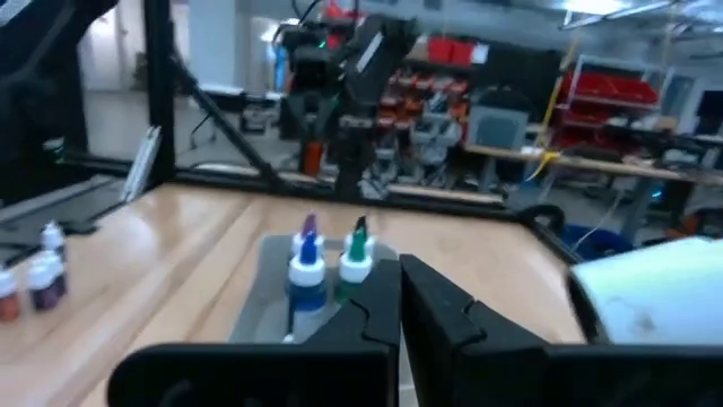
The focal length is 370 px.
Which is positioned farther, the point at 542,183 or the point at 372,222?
the point at 542,183

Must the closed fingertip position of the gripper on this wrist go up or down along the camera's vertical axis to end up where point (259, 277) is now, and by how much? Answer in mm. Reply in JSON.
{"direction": "down", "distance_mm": 50}

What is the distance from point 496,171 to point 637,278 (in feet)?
8.110

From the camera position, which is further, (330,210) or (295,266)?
(330,210)

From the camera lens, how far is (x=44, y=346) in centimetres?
30.5

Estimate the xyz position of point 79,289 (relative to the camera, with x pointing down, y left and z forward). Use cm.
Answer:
(8.7, 29.5, 38.0)

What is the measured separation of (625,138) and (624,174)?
1.483 meters

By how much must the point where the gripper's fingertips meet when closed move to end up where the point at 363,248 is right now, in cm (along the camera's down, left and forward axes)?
(1.6, 1.1, 19.0)

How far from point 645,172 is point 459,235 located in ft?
7.687

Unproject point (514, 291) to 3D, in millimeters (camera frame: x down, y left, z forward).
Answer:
(113, -202, 490)

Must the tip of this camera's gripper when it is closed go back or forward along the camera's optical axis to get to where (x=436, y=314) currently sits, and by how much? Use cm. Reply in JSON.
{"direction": "back", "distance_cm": 3.9}

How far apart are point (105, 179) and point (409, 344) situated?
0.807 metres

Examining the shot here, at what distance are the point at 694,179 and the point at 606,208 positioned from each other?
1.189 metres

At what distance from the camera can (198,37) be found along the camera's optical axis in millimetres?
4007

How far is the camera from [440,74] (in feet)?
7.097

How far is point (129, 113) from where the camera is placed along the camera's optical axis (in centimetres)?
355.8

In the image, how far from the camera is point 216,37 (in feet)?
13.182

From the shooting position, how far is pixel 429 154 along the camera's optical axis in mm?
2255

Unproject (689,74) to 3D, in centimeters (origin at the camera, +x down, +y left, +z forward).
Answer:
(-139.7, -345.9, 388.7)

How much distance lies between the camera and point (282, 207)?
26.51 inches

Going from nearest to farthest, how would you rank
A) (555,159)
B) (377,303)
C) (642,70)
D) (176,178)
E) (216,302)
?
(377,303) < (216,302) < (176,178) < (555,159) < (642,70)

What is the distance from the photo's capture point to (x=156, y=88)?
655mm

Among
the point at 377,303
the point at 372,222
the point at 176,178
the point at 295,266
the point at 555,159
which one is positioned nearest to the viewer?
the point at 377,303

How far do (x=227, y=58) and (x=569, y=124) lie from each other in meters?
3.670

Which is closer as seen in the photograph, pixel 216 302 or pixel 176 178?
pixel 216 302

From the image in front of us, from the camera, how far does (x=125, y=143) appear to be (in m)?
3.315

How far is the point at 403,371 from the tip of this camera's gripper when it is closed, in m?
0.194
